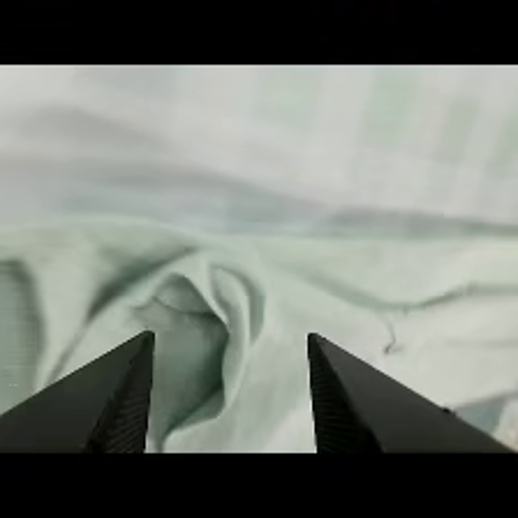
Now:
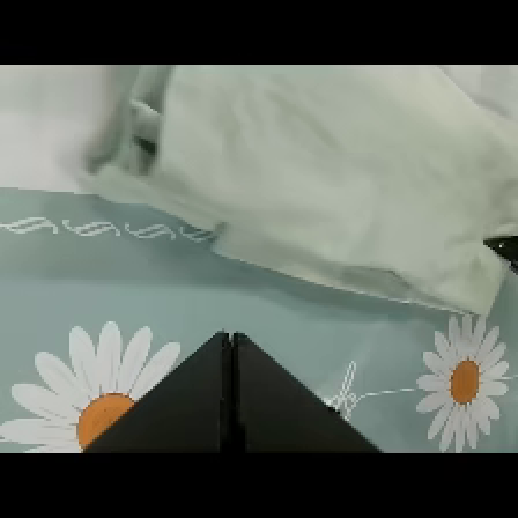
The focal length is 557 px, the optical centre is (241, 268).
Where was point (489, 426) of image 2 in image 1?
out of view
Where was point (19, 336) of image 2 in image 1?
out of view
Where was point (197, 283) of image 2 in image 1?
out of view
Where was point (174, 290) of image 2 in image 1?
out of view
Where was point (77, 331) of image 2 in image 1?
out of view
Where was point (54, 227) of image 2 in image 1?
out of view
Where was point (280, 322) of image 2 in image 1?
out of view
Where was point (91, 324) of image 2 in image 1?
out of view
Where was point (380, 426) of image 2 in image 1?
out of view
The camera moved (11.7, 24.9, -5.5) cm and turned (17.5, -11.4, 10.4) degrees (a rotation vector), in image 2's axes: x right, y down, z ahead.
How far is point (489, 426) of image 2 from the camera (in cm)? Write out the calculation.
Same point in image 1: out of view, so can't triangulate
Depth ~ 49.2 cm
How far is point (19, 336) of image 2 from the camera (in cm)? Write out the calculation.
Same point in image 1: out of view, so can't triangulate
Depth ~ 29.2 cm
